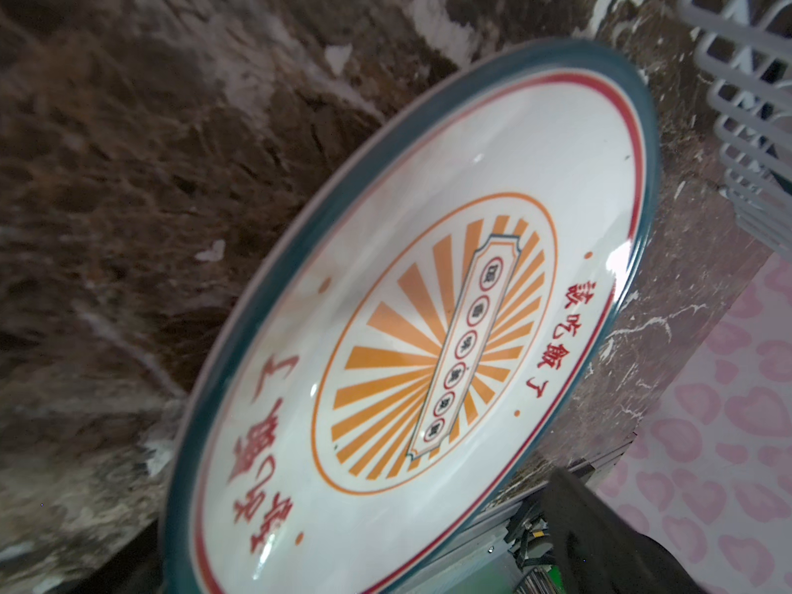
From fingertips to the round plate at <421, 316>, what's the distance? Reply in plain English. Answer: Right now, the round plate at <421, 316> is 0.049 metres from the gripper tips.
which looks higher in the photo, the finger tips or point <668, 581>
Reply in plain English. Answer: The finger tips are higher in the photo.
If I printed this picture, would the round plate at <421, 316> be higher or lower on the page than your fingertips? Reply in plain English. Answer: The round plate at <421, 316> is higher in the picture.
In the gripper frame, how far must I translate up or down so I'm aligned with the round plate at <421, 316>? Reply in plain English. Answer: The gripper's vertical error to the round plate at <421, 316>, expressed in its own frame, is 0.031 metres up.
